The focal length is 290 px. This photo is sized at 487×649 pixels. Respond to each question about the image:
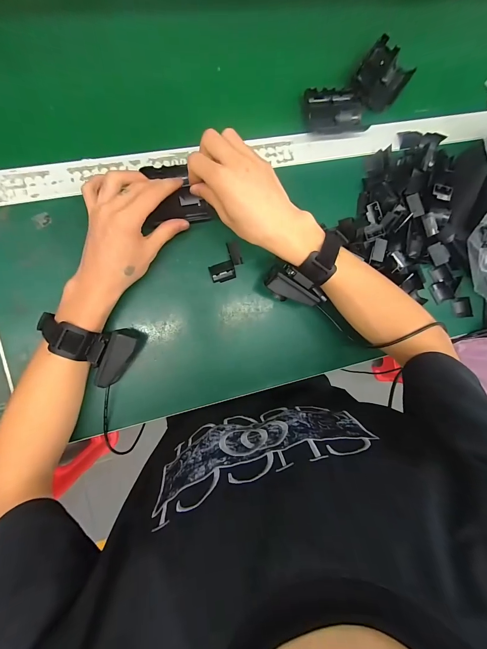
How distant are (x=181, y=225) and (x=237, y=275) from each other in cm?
9.6

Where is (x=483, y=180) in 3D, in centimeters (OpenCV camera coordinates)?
(34.4, -20.6, 41.0)

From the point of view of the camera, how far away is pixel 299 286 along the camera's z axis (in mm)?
354

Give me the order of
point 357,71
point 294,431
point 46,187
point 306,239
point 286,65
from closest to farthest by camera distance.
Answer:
point 294,431 < point 306,239 < point 46,187 < point 357,71 < point 286,65

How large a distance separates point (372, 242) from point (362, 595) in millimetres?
391

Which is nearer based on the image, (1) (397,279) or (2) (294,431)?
(2) (294,431)

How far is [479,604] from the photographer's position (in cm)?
15.0

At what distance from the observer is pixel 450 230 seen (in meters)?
0.418

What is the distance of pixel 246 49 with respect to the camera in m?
0.537

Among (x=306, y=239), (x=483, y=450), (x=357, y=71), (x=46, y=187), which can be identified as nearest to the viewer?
(x=483, y=450)

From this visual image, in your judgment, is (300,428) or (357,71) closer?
(300,428)

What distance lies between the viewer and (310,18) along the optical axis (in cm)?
50.2

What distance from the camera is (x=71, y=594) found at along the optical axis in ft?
0.687

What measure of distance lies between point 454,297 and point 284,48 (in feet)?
1.773

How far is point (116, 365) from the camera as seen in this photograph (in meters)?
0.329

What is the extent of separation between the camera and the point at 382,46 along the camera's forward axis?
40.0cm

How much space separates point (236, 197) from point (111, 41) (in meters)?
0.461

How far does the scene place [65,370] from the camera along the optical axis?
30.9 centimetres

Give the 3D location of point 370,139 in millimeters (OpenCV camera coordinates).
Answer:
(187, -272, 421)

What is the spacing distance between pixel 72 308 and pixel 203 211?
0.636ft

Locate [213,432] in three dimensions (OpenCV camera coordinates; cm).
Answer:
(-3.3, 11.8, 31.3)

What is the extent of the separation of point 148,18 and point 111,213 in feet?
1.489

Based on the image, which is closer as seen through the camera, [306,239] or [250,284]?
[306,239]
